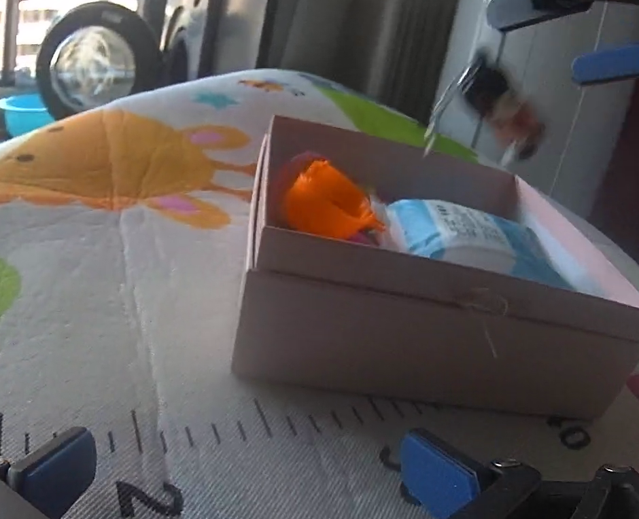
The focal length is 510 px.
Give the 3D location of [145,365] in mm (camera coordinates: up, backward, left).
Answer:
(-43, -199, 72)

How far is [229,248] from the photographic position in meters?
0.306

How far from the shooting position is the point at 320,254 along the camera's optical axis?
184 millimetres

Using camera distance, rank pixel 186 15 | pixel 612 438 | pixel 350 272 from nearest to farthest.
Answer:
pixel 350 272 < pixel 612 438 < pixel 186 15

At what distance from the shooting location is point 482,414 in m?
0.224

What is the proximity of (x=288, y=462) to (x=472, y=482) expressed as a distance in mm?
90

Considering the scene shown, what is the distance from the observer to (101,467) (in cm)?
14.8

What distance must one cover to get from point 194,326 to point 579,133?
2.293 feet

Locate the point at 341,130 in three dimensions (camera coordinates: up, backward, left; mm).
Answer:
(88, -341, -16)

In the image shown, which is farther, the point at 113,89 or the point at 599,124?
the point at 113,89

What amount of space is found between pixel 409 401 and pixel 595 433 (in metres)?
0.111

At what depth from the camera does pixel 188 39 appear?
123.8 cm

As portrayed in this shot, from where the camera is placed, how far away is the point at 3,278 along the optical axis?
0.730 ft

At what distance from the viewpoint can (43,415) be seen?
0.158m

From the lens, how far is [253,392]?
7.94 inches

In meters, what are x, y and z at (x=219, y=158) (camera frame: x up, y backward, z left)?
(0.087, -0.425, 0.084)

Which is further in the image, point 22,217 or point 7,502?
point 22,217

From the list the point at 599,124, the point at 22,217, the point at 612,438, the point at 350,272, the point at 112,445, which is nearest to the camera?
the point at 112,445

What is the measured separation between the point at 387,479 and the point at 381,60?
0.793 metres

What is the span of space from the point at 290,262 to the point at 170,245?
0.434 ft

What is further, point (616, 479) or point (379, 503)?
point (379, 503)

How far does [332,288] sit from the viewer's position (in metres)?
0.190

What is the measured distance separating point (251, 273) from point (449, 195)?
0.224 metres
